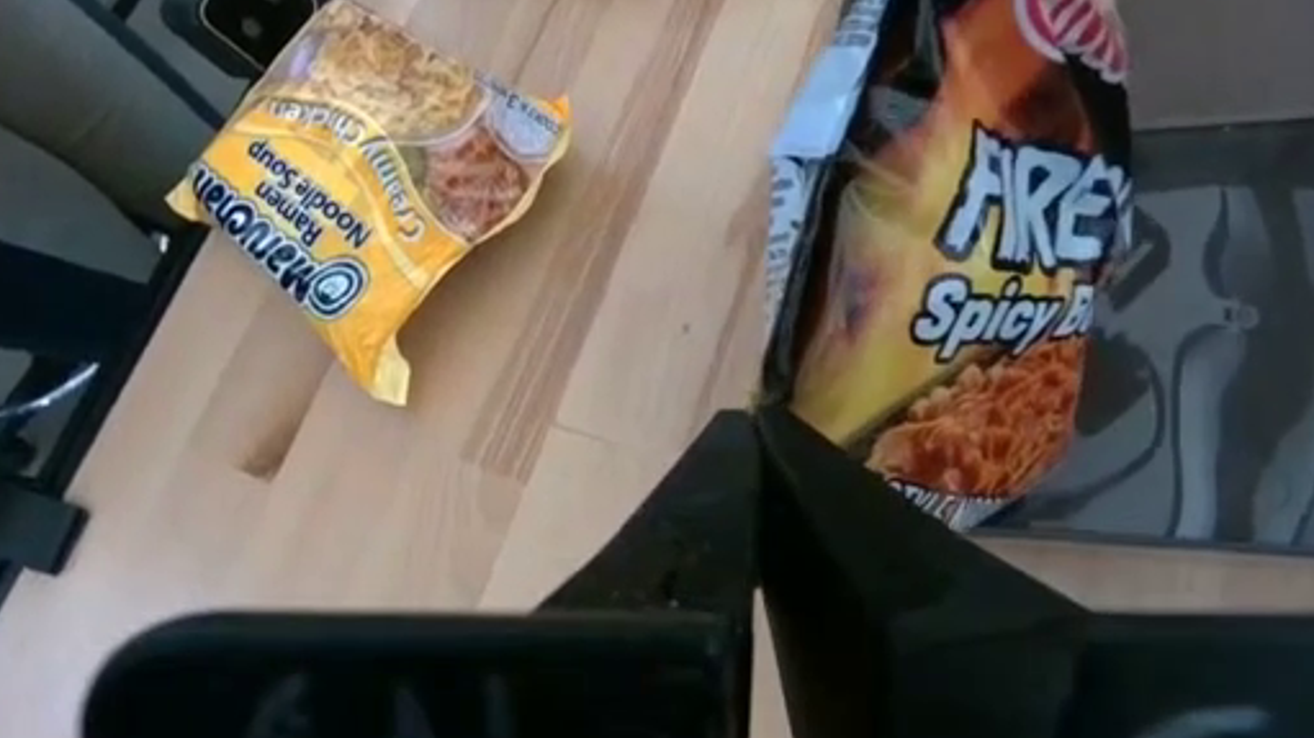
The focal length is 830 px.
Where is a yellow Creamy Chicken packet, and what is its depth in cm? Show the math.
Position in the image: (379, 160)
Opposite edges: (289, 295), (442, 57)
Size in pixels = √((442 − 289)² + (295 − 57)²) = 283 px
Real size ≈ 10.0 cm
Distance from the camera = focal length × real size ÷ size in pixels = 830 × 10.0 ÷ 283 = 29.3 cm
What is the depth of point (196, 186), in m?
0.306
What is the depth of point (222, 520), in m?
0.287
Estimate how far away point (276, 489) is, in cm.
28.6
